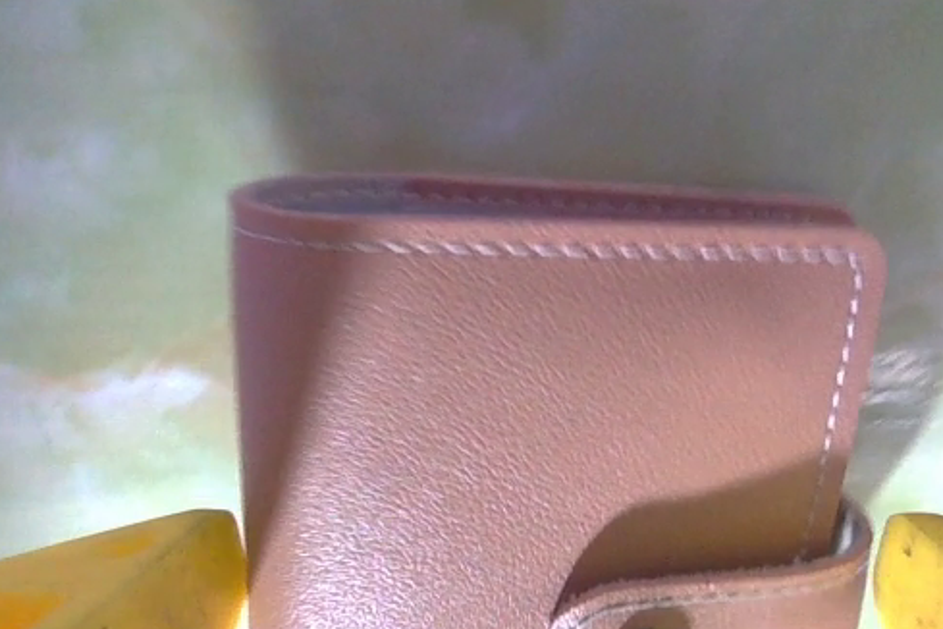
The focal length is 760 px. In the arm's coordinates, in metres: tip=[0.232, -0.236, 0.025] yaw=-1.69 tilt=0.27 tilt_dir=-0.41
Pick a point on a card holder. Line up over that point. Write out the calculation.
Card holder: pixel (546, 413)
Where the gripper would land: (558, 504)
Error right in the picture ~ -0.002 m
Error up in the picture ~ 0.019 m
Picture right, in the arm's axes = (cos(yaw), sin(yaw)) = (cos(-1.69), sin(-1.69)) = (-0.119, -0.993)
Picture up, in the arm's axes = (-sin(yaw), cos(yaw)) = (0.993, -0.119)
Move = error right * picture right + error up * picture up = -0.002 * (-0.119, -0.993) + 0.019 * (0.993, -0.119) = (0.019, 0.000) m
Target = tip + move = (0.232, -0.236) + (0.019, 0.000) = (0.251, -0.236) m
Distance to move = sqrt(0.019**2 + 0.000**2) = 0.019 m
Lined up before the move (within 0.02 m)? 0.019 < 0.02, so yes
